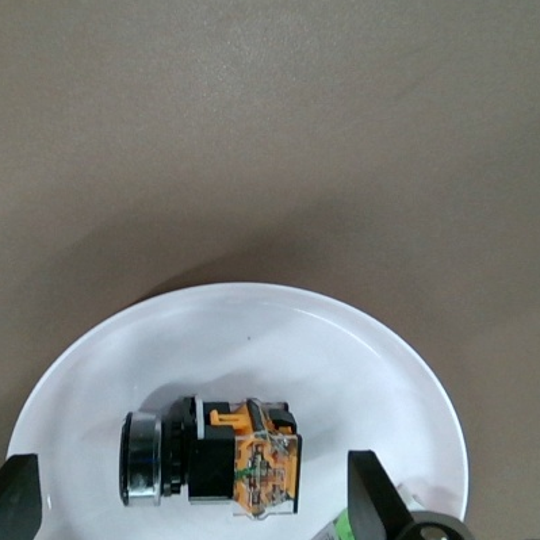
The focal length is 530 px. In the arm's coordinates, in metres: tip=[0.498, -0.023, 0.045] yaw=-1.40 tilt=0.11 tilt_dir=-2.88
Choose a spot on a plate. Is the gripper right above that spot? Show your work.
Plate: at (232, 343)
Where the gripper would land: (197, 397)
Error right in the image ~ 0.014 m
Error up in the image ~ 0.021 m
Image right, in the arm's axes = (cos(yaw), sin(yaw)) = (cos(-1.40), sin(-1.40)) = (0.170, -0.985)
Image up, in the arm's axes = (-sin(yaw), cos(yaw)) = (0.985, 0.170)
Move = error right * image right + error up * image up = 0.014 * (0.170, -0.985) + 0.021 * (0.985, 0.170) = (0.023, -0.010) m
Target = tip + move = (0.498, -0.023) + (0.023, -0.010) = (0.521, -0.033) m
Distance to move = sqrt(0.023**2 + (-0.010)**2) = 0.025 m
Lined up (within 0.02 m)? 0.025 >= 0.02, so no
